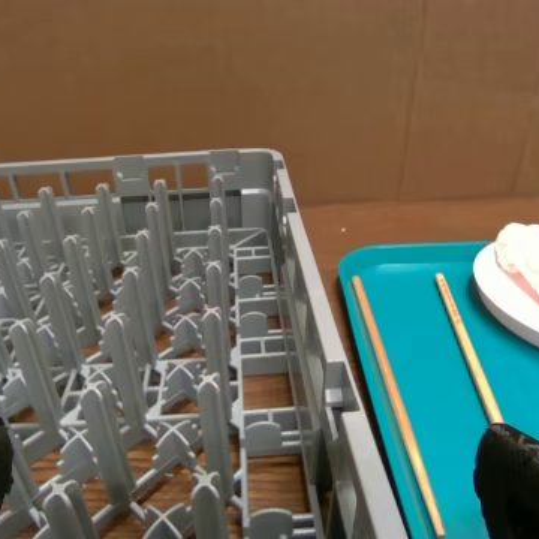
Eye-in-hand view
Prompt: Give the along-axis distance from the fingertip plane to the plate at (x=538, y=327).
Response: 23 centimeters

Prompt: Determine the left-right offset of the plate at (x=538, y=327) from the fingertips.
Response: right: 21 centimeters

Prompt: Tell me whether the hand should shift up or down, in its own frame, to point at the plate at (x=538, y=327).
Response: down

